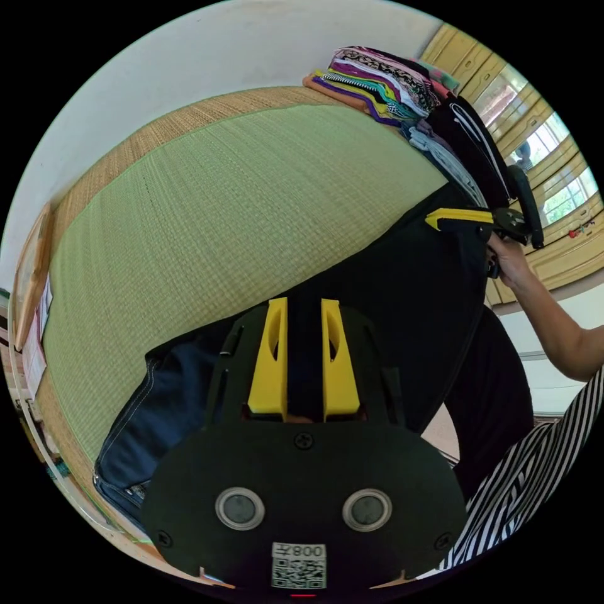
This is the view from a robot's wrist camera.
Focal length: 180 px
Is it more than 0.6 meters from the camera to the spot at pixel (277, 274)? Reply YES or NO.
NO

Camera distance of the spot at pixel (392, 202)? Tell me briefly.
The depth is 0.313 meters.

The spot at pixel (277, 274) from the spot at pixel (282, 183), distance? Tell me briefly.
I get 0.181 meters.

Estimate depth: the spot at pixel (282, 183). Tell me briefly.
0.277 meters.

